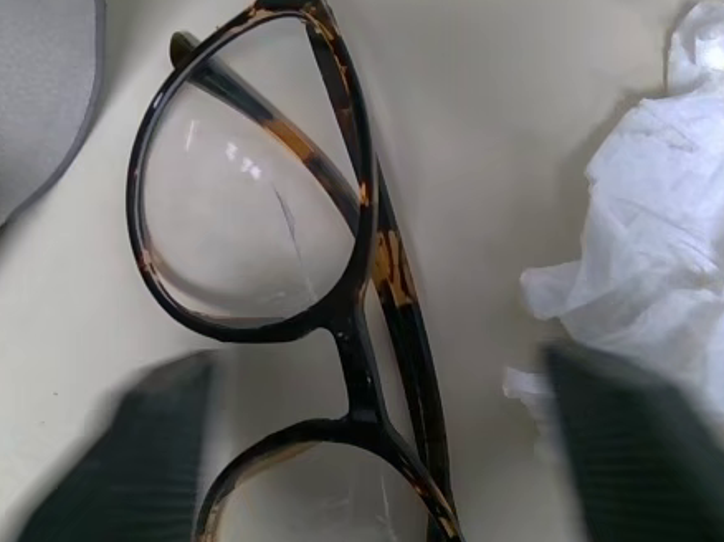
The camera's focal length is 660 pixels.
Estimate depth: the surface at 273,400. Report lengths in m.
0.115
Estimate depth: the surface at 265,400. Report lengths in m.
0.115
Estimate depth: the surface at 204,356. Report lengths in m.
0.116
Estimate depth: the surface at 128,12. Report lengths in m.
0.125
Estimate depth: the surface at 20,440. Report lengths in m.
0.111
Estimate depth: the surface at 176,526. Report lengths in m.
0.075
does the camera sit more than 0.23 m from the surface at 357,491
no
